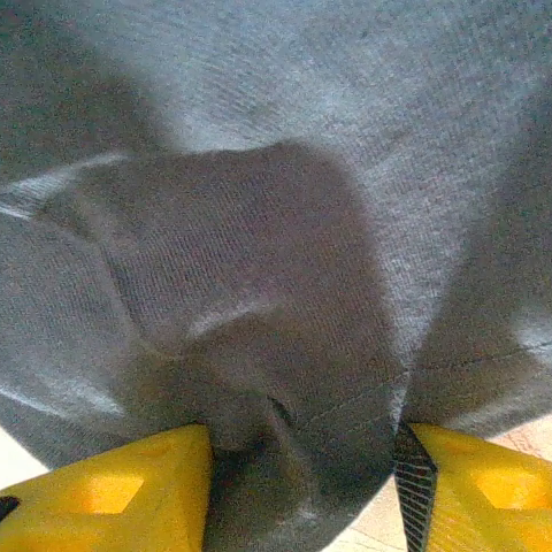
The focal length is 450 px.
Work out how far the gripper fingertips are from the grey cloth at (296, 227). The fingertips are 4.7 centimeters from the grey cloth at (296, 227).
